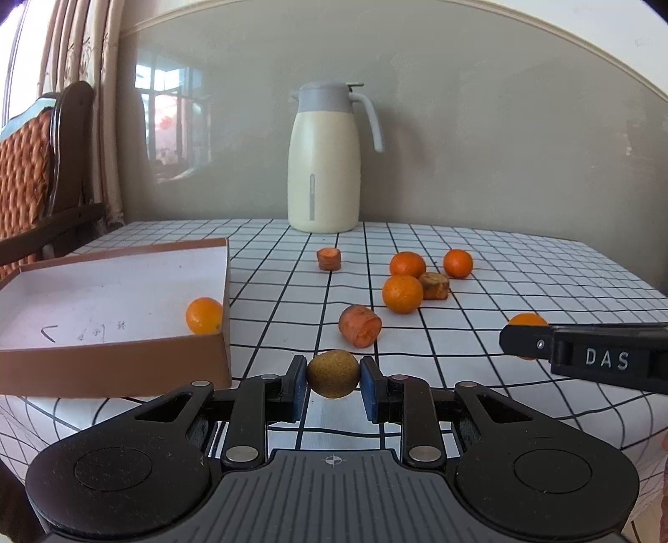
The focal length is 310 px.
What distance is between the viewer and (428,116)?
0.562 metres

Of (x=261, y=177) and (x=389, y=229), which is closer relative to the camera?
(x=389, y=229)

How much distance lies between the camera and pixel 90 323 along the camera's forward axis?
0.808 ft

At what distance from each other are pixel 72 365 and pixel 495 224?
29.95 inches

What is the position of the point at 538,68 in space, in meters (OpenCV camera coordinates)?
(0.479, -0.518, 0.472)

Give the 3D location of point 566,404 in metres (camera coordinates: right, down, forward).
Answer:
(0.170, 0.084, 0.170)

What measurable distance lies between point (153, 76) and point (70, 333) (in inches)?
26.50

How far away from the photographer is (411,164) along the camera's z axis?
60.7 centimetres

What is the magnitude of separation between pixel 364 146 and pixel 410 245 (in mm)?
253

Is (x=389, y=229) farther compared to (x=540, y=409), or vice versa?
(x=389, y=229)

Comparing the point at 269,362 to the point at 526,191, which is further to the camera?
the point at 526,191

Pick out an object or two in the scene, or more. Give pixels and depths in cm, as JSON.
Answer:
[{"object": "brownish-green fruit", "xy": [333, 374], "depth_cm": 13.4}, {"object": "box", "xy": [125, 355], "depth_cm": 16.0}]

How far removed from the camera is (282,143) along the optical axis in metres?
0.608

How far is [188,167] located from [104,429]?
71.9cm

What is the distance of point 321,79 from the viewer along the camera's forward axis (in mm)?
545

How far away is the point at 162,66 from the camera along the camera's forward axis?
0.528m

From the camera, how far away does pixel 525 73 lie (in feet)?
1.591

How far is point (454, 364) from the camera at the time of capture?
22.5cm
